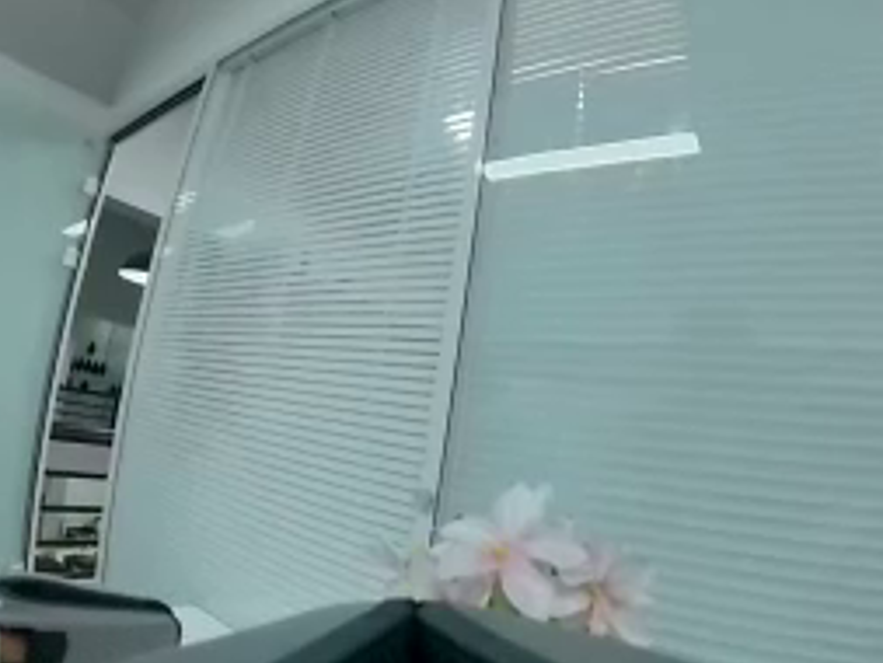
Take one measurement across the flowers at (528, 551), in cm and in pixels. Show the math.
Actual span ≈ 10.6 cm
Endpoints: (439, 533), (638, 574)
Span in the image = sqrt((638 - 439)^2 + (574 - 533)^2) = 203 px
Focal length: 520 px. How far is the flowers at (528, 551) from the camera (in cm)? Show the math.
Distance = focal length * actual span / span in the image = 520 * 10.6 / 203 = 27.2 cm
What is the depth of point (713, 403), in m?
0.59
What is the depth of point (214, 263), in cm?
132.7
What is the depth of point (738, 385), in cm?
57.9
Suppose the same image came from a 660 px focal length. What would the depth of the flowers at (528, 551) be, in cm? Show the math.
Distance = focal length * actual span / span in the image = 660 * 10.6 / 203 = 34.5 cm
